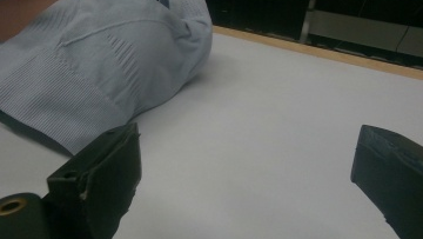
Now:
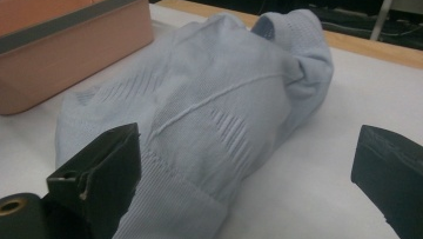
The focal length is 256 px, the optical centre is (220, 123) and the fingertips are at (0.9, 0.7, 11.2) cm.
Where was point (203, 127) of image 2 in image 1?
[100, 45]
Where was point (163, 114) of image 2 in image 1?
[70, 33]
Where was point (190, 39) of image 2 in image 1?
out of view
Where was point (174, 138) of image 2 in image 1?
[78, 50]
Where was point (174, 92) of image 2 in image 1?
[80, 21]
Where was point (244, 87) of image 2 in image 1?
[133, 23]
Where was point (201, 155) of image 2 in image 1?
[99, 64]
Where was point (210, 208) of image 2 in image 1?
[107, 105]
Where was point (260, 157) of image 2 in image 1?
[153, 84]
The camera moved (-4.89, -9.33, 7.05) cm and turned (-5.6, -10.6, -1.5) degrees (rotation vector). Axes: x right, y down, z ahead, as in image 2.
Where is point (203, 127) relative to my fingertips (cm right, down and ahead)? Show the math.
Match in image 1: (100, 45)
Lens distortion: small
Corrected for the turn = (100, 45) rotated by (5.6, 10.6, 1.5) degrees = (153, 20)
Shift in y = 20 − 127 = -107 px
Pixels from centre = 20 − 123 = -103 px
Depth = (focal length × move down − pixels from centre × move ahead) / shift = (256 × (-9.33) − (-103) × 7.05) / (-107) = (-2388.48 − (-726.15)) / (-107) = -1662.33 / (-107) = 15.5 cm
Right of the camera = (x − centre x) × depth / focal length = (203 − 220) × 15.5 / 256 = -1.0 cm
Down from the camera = (y − centre y) × depth / focal length = (127 − 123) × 15.5 / 256 = 0.2 cm
From the fingertips = (right, down, depth) − fingertips = (-1.0, 0.2, 15.5) − (0.9, 0.7, 11.2) = (-1.9, -0.5, 4.3) cm
Would the fingertips close on that exact spot? no
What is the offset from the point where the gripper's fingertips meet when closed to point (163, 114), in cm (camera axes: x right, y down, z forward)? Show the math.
Match in image 1: (70, 33)
Lens distortion: small
Corrected for the turn = (70, 33) rotated by (5.6, 10.6, 1.5) degrees = (126, 10)
Shift in y = 10 − 114 = -104 px
Pixels from centre = 10 − 123 = -113 px
Depth = (focal length × move down − pixels from centre × move ahead) / shift = (256 × (-9.33) − (-113) × 7.05) / (-104) = (-2388.48 − (-796.65)) / (-104) = -1591.83 / (-104) = 15.3 cm
Right of the camera = (x − centre x) × depth / focal length = (163 − 220) × 15.3 / 256 = -3.4 cm
Down from the camera = (y − centre y) × depth / focal length = (114 − 123) × 15.3 / 256 = -0.5 cm
From the fingertips = (right, down, depth) − fingertips = (-3.4, -0.5, 15.3) − (0.9, 0.7, 11.2) = (-4.3, -1.2, 4.1) cm
Would the fingertips close on that exact spot? no
